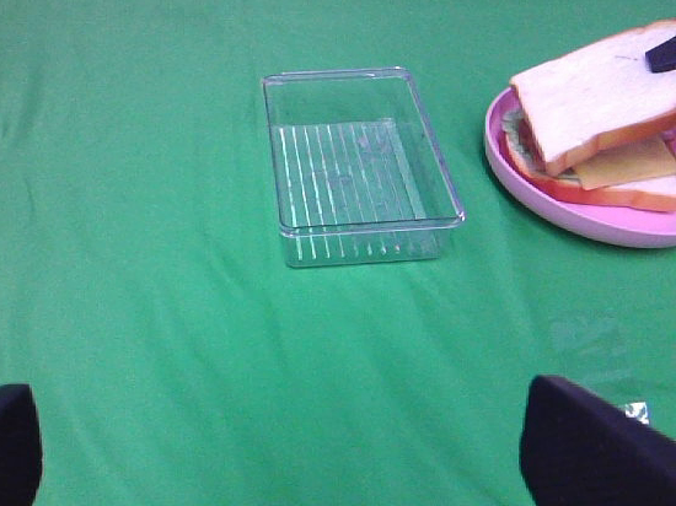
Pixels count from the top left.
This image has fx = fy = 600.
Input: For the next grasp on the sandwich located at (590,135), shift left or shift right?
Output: Right.
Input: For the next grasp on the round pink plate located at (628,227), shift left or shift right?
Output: Right.
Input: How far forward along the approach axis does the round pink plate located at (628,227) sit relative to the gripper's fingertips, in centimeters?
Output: 32.7 cm.
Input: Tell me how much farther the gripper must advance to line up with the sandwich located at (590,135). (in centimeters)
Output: 36.4 cm.
